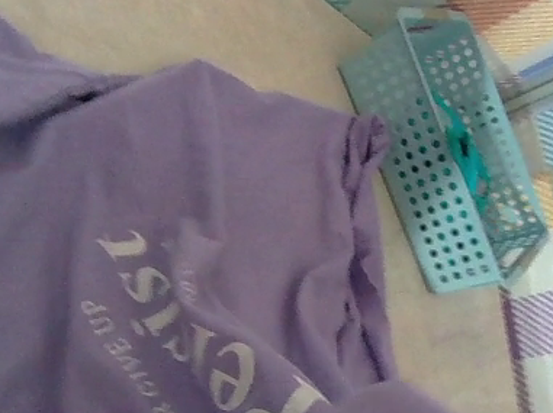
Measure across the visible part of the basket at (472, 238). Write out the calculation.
True span ≈ 26.7 cm
Edge pixels: (396, 25), (500, 282)
Apparent span = √((500 - 396)² + (282 - 25)²) = 277 px
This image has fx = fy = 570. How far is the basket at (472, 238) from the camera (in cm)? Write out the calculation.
Distance from the camera = focal length · true span / apparent span = 570 · 26.7 / 277 = 54.9 cm
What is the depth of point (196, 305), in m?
0.337
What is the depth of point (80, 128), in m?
0.320
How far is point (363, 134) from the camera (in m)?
0.552
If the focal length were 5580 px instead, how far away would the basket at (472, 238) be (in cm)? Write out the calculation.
Distance from the camera = focal length · true span / apparent span = 5580 · 26.7 / 277 = 537.9 cm
